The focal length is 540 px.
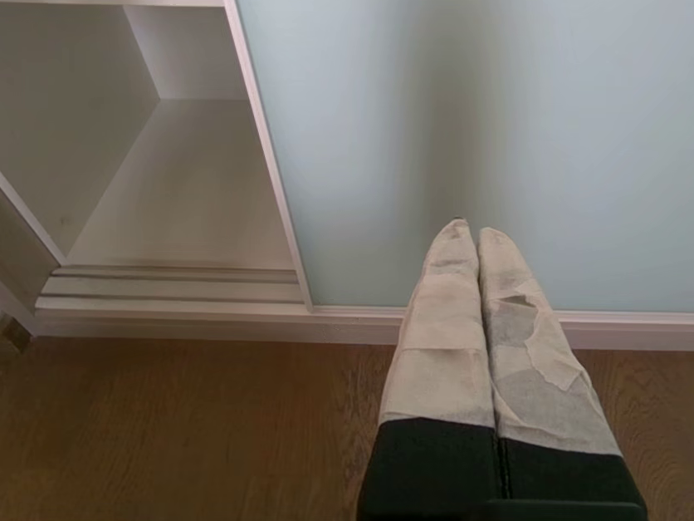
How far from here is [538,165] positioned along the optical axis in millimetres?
644

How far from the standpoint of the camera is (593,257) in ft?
2.495

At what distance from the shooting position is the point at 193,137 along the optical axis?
1239 millimetres

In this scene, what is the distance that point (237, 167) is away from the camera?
116.8cm

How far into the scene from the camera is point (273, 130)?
0.651 meters

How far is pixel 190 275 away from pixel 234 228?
0.413 feet

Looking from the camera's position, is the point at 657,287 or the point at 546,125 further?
the point at 657,287

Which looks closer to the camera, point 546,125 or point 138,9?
point 546,125

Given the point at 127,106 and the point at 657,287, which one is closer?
the point at 657,287

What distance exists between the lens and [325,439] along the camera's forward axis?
0.861 m

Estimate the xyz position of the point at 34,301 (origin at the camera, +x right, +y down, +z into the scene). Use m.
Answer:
(-0.524, 0.070, 0.985)

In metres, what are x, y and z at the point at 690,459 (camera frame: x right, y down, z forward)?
(0.558, 0.324, 0.794)

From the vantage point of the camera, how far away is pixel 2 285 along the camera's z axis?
92.2cm

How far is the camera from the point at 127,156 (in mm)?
1207

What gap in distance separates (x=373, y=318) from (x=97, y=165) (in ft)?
2.068

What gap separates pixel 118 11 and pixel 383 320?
0.819 meters

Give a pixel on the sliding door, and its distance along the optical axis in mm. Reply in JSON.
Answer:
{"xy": [594, 120], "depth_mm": 587}

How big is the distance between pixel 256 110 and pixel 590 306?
0.609 m
